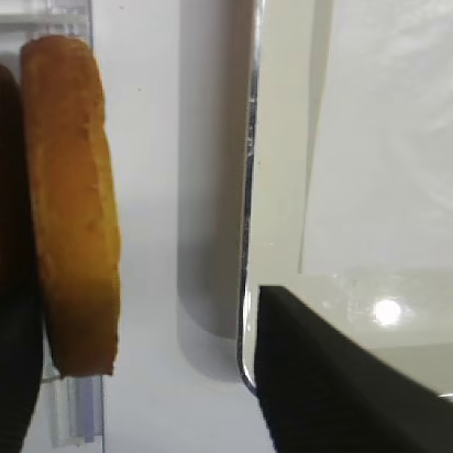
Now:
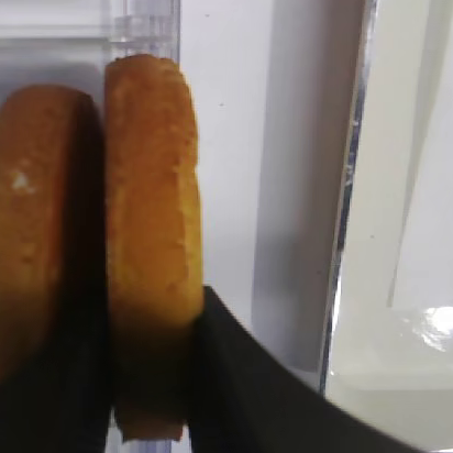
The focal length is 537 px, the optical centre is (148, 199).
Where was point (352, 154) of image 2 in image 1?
[251, 128]
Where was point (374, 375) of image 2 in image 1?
hidden
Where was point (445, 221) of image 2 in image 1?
[341, 191]
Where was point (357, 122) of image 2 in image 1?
[254, 99]
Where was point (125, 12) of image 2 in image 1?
[46, 4]
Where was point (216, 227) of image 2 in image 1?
[139, 202]
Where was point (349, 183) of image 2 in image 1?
[250, 154]
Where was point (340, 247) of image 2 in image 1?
[247, 213]
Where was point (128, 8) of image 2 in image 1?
[48, 0]
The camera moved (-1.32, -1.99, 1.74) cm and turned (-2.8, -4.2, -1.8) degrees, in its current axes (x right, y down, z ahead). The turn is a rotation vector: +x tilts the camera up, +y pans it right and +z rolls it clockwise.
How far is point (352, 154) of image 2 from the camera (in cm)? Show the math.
In image 1: (251, 128)
Lens distortion: small
Corrected for the turn = (251, 128) rotated by (2.8, 4.2, 1.8) degrees = (296, 104)
Parallax in x = 296 - 352 = -56 px
Pixels from centre = 296 - 148 = 148 px
Depth = (focal length * move right - pixels from centre * move ahead) / parallax = (537 * (-1.32) - 148 * 1.74) / (-56) = (-708.84 - 257.52) / (-56) = -966.36 / (-56) = 17.3 cm
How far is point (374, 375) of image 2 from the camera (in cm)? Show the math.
In image 1: hidden, so can't triangulate
Estimated depth: about 22.5 cm
